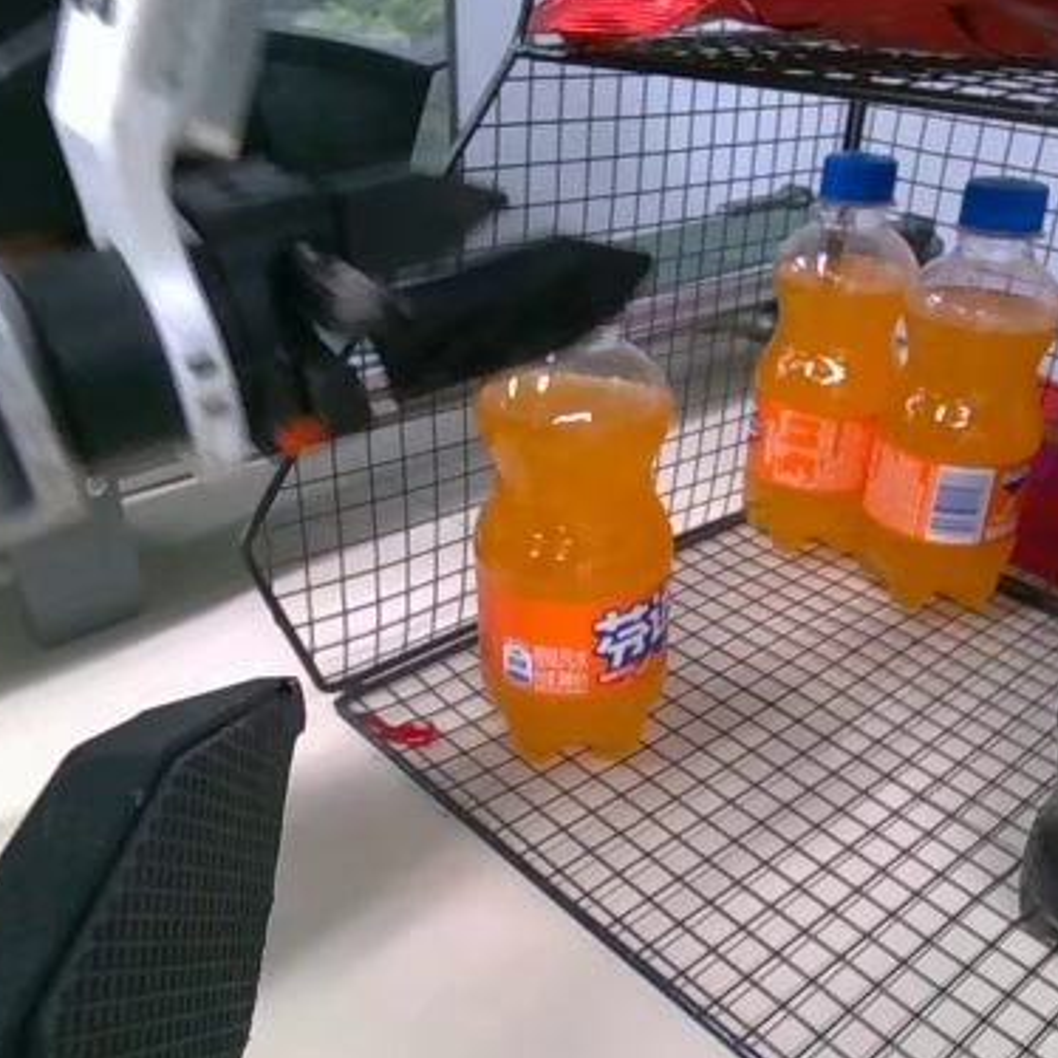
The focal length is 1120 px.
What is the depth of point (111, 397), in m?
0.219
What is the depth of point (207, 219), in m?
0.217
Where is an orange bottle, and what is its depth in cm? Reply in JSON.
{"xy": [575, 533], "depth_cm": 31.3}
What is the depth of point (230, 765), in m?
0.083
